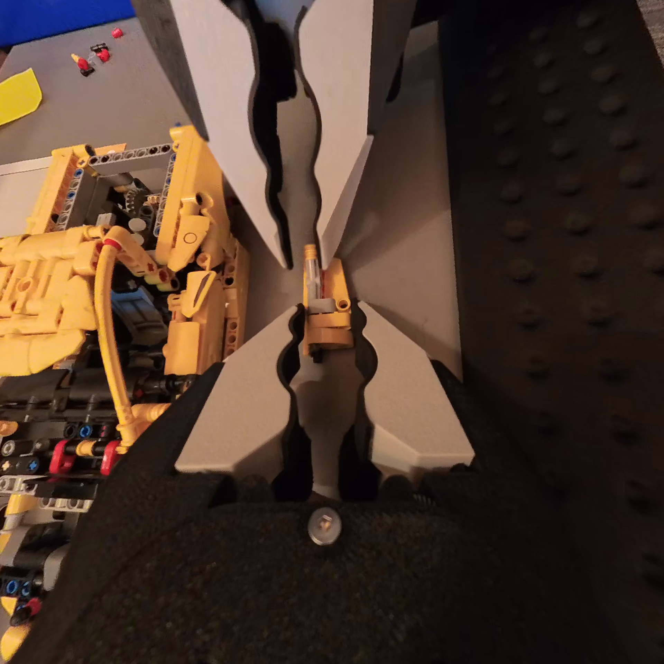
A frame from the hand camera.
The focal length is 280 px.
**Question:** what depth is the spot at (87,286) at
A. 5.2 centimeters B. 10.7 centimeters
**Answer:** B. 10.7 centimeters

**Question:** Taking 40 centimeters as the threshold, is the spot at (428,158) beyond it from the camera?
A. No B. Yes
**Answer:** A. No

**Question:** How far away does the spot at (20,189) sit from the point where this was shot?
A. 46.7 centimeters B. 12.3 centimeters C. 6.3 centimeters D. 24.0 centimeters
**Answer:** D. 24.0 centimeters

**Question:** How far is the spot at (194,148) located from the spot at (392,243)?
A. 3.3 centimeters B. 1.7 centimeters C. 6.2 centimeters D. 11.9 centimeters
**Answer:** D. 11.9 centimeters

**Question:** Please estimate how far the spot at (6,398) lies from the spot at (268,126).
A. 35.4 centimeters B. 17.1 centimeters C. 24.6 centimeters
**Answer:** B. 17.1 centimeters

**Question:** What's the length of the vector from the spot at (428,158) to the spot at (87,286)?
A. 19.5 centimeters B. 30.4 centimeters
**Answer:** A. 19.5 centimeters

